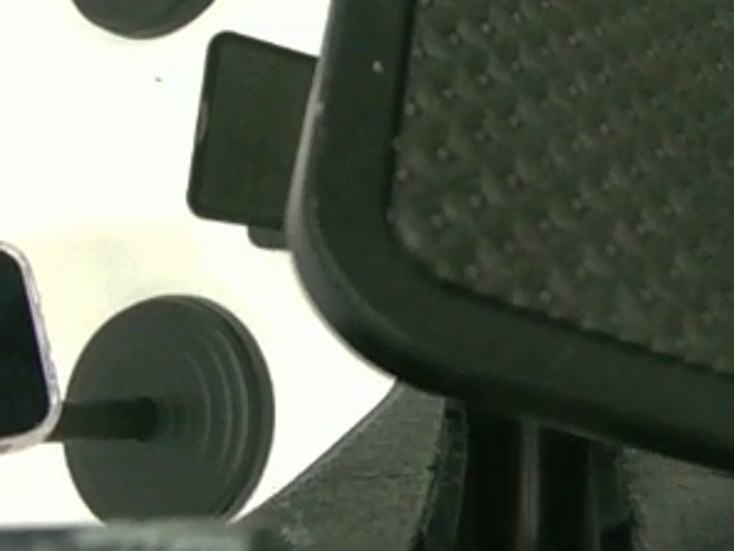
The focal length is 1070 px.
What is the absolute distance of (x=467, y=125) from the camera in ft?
0.20

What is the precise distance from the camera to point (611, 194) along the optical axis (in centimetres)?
6.3

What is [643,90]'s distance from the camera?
0.07 meters

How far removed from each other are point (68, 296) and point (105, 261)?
0.092ft

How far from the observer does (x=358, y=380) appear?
18.81 inches

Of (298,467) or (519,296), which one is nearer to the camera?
(519,296)

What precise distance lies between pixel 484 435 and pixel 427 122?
1.83 inches

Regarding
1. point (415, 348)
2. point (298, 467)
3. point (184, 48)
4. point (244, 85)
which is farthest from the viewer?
point (184, 48)

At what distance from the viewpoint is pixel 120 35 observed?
1.847 feet

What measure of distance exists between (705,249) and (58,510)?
0.53 meters

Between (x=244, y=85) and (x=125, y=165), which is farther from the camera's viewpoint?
(x=125, y=165)

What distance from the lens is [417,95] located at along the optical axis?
0.06 m

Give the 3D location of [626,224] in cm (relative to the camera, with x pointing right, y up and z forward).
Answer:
(1.5, 0.3, 6.2)

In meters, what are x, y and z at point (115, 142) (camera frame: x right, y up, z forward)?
(-0.124, 0.068, 0.564)

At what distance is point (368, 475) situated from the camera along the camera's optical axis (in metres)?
0.09

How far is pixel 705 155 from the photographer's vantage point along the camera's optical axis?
0.07 m

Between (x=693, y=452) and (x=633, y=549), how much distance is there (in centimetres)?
1.4

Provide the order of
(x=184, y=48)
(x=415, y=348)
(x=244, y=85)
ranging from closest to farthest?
(x=415, y=348) < (x=244, y=85) < (x=184, y=48)

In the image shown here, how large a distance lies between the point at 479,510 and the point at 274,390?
1.335 ft

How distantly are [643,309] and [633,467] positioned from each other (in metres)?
0.03

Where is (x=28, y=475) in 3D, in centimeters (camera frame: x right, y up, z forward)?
(-16.3, -9.7, 57.0)

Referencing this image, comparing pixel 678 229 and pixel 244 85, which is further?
pixel 244 85

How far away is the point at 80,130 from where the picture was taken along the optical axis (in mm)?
577
